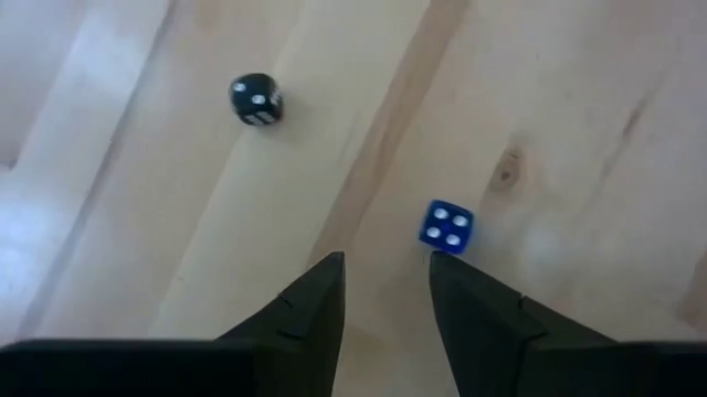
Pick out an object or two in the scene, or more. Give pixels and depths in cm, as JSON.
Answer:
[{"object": "small black die", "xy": [256, 99], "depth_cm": 11.7}, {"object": "small blue die", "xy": [446, 225], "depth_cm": 10.6}]

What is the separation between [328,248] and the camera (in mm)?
123

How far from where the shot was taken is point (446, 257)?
0.101 meters

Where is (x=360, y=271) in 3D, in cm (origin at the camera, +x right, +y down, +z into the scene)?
(0.1, 2.3, 12.0)

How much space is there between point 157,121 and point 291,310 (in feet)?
0.357

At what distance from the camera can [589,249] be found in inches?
4.32

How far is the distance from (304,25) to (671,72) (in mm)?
121

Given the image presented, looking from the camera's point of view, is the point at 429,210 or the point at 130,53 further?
the point at 130,53

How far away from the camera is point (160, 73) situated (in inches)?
5.50

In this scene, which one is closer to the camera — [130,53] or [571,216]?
[571,216]

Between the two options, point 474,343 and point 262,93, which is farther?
point 262,93

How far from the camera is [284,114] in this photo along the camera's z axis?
13.0cm

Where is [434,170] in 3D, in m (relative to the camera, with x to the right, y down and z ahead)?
(0.026, -0.011, 0.119)

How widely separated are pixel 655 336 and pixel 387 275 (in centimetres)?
8.1

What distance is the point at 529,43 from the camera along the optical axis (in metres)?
0.118

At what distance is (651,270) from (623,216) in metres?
0.018

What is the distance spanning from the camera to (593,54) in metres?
0.114

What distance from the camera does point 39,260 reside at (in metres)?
0.141
